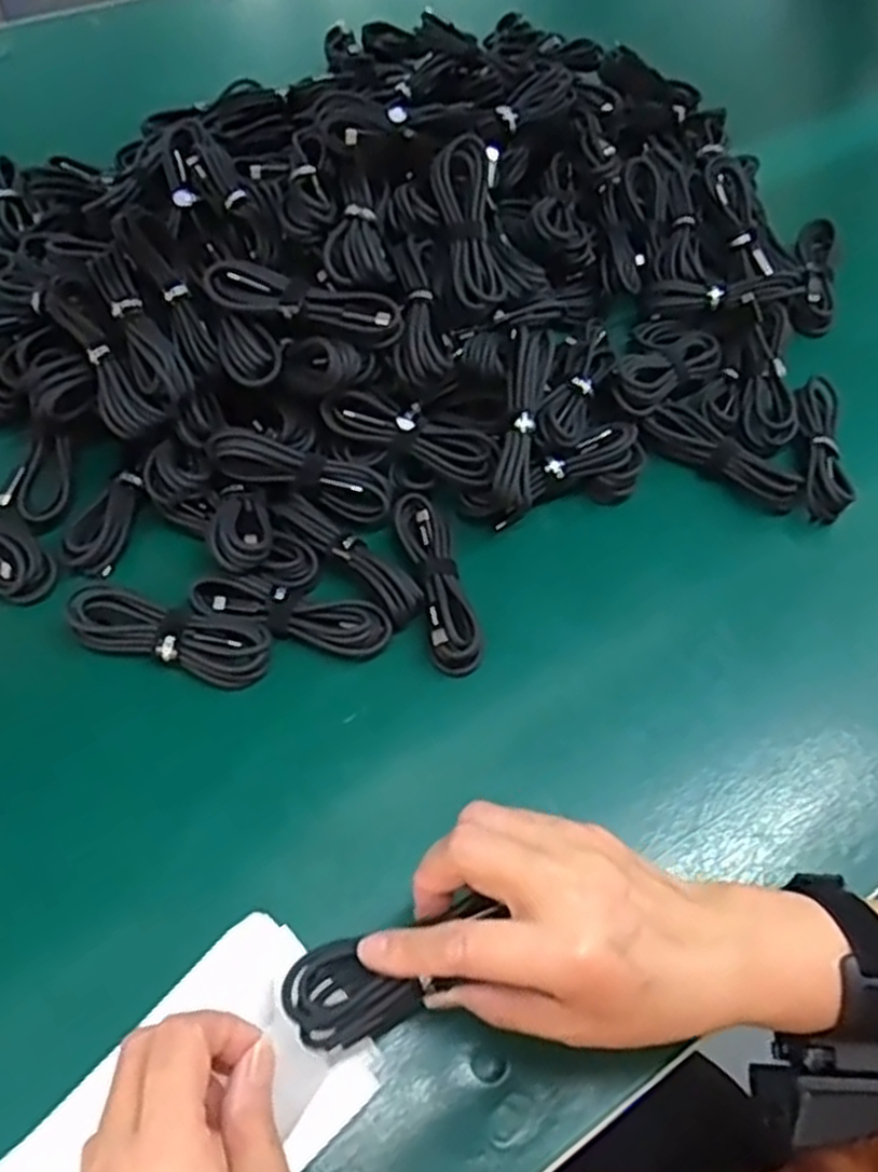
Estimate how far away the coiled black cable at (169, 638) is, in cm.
46.8
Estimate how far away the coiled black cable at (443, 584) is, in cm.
49.8
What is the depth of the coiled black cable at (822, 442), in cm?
56.7
